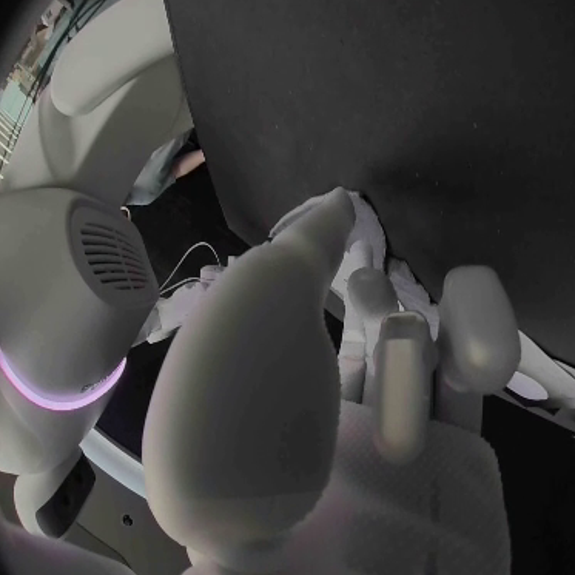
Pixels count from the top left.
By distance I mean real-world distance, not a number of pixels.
Q: Between the spot at pixel <440, 232> and the spot at pixel <392, 102>, what's the distance?
A: 7.4 cm.
Q: Say which is nearer to the lens: the spot at pixel <387, 213> or the spot at pixel <184, 184>.
A: The spot at pixel <387, 213>.
Q: Is the camera more than 30 cm away from the spot at pixel <264, 145>?
A: No.
